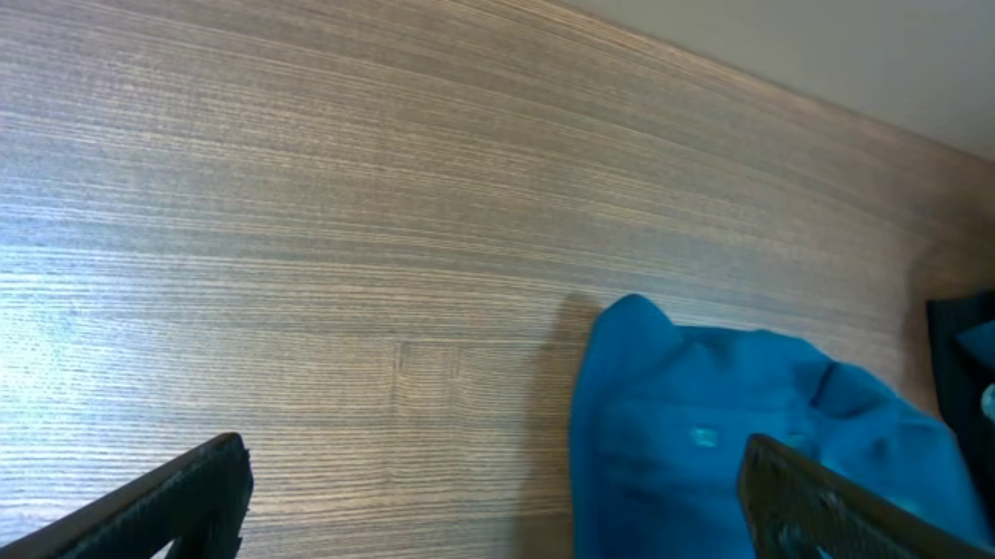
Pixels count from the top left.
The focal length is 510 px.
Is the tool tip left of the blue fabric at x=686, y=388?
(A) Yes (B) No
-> A
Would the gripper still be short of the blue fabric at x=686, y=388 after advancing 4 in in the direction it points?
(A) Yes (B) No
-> A
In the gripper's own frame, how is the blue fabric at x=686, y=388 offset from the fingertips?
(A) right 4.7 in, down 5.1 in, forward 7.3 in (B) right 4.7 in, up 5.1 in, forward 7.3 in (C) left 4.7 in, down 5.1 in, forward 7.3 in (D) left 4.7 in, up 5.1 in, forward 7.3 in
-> A
